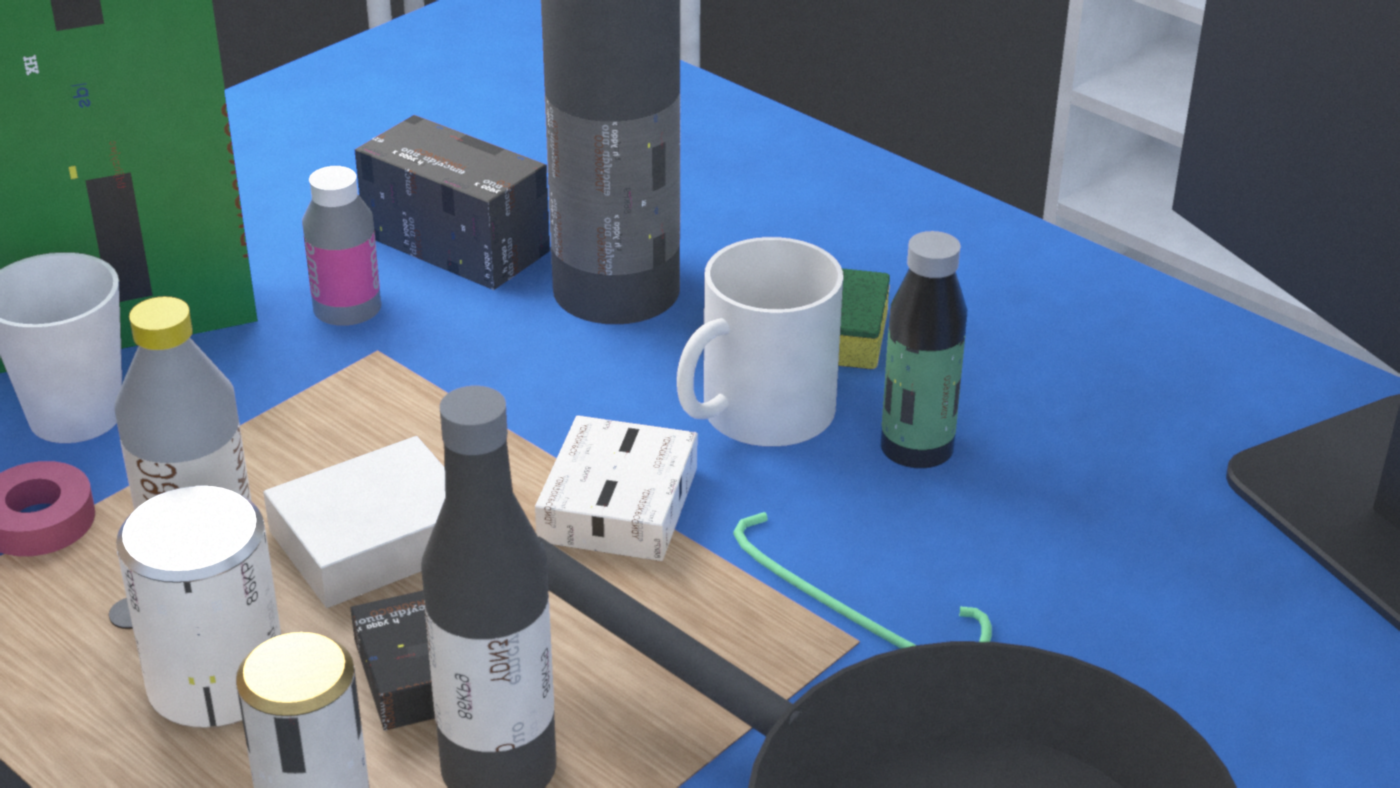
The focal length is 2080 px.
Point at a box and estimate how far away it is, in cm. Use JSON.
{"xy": [617, 488], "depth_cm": 121.5}
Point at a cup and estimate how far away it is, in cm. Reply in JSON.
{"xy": [65, 354], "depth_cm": 124.6}
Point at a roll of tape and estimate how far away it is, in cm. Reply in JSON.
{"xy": [48, 521], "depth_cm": 120.1}
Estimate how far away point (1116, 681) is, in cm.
106.7
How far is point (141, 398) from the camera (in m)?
1.087
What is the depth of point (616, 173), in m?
1.334
